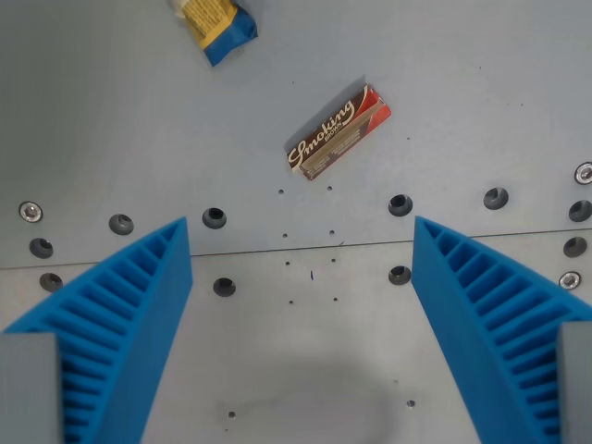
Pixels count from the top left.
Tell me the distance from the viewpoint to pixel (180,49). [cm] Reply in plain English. The camera is separated from pixel (180,49) by 37.0 centimetres.
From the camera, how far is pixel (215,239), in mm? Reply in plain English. Pixel (215,239) is at a depth of 431 millimetres.
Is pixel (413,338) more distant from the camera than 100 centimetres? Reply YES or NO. NO.
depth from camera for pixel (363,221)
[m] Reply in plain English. The depth of pixel (363,221) is 0.425 metres.
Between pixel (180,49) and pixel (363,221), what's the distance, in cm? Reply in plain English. The real-world distance between pixel (180,49) and pixel (363,221) is approximately 17.9 centimetres.
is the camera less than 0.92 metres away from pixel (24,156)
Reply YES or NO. YES.
